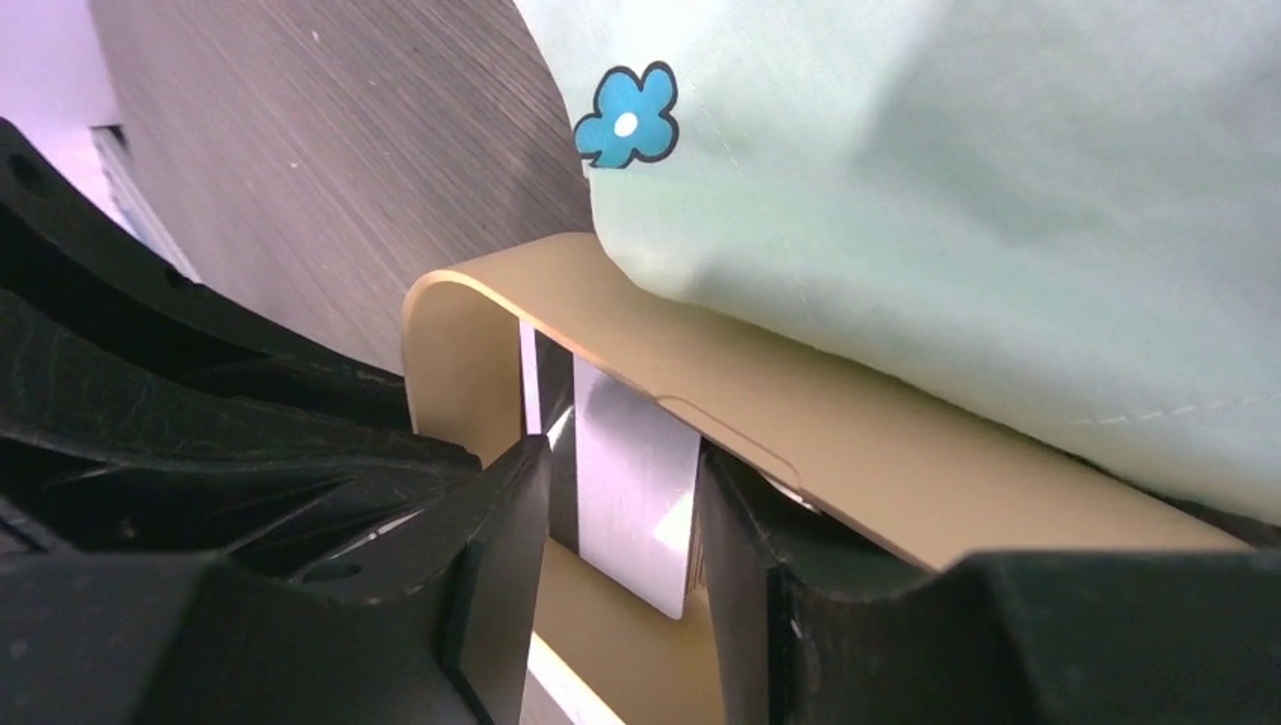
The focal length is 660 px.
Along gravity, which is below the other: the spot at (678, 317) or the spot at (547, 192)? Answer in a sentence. The spot at (547, 192) is lower.
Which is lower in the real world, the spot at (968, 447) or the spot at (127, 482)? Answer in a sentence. The spot at (968, 447) is lower.
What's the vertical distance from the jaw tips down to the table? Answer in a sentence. The drop is 0.9 in.
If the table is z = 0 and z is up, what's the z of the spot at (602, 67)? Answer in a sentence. It's 0.0 in up.
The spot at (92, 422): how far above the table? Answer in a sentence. Its height is 4.1 in.
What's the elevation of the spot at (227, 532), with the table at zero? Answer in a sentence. Its height is 3.7 in.
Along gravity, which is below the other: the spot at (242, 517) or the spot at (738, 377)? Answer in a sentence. The spot at (738, 377) is lower.
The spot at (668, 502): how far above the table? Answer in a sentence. Its height is 0.7 in.
